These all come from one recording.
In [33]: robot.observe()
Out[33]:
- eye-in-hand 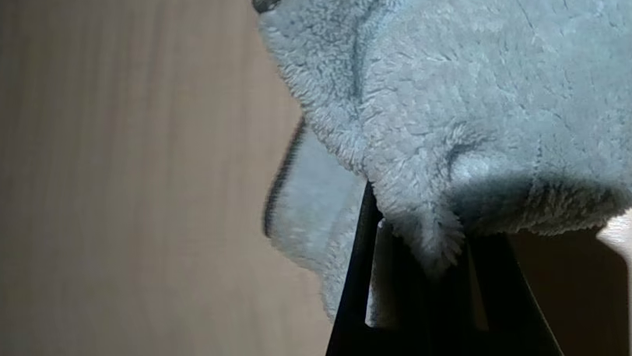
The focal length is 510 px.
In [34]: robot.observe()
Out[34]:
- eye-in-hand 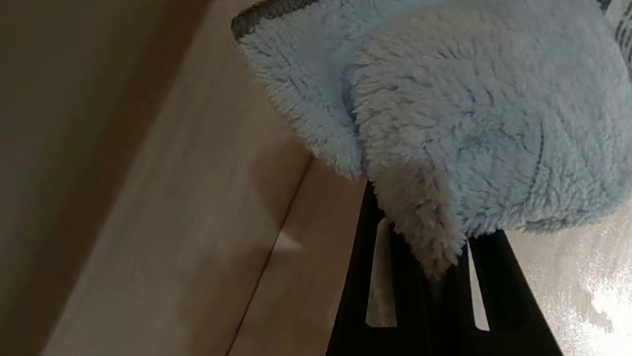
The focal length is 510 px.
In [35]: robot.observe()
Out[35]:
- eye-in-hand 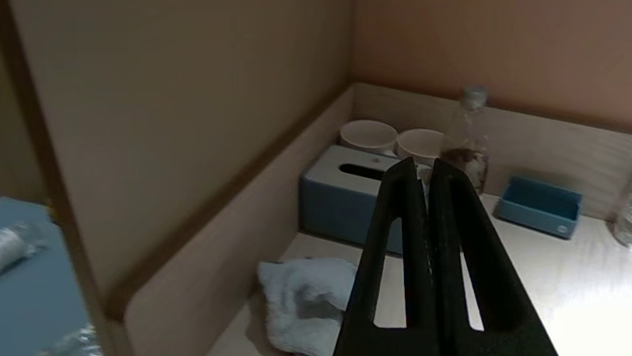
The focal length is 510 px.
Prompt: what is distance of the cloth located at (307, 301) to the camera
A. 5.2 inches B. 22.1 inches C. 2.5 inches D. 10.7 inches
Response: B. 22.1 inches

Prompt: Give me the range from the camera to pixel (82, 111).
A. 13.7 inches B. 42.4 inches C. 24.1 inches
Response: A. 13.7 inches

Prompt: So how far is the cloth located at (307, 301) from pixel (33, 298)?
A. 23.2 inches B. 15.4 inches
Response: A. 23.2 inches

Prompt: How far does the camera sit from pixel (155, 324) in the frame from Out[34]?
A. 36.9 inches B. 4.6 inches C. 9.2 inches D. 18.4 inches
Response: C. 9.2 inches

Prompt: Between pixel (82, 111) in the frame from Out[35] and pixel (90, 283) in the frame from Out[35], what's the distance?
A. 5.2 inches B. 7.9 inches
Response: A. 5.2 inches

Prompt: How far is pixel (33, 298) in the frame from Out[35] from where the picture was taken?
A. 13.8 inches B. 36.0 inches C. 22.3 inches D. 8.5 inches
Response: B. 36.0 inches

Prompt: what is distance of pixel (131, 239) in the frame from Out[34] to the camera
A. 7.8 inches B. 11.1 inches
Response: A. 7.8 inches

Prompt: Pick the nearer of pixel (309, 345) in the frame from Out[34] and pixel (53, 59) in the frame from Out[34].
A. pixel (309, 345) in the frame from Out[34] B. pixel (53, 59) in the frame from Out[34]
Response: B. pixel (53, 59) in the frame from Out[34]

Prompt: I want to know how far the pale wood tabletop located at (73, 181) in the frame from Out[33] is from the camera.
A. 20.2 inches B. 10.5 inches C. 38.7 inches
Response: B. 10.5 inches

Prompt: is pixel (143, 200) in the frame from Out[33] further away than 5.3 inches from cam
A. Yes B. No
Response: A. Yes

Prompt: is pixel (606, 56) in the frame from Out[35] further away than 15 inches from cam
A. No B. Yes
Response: B. Yes

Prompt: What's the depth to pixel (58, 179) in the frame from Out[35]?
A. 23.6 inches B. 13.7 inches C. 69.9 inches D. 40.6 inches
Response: B. 13.7 inches

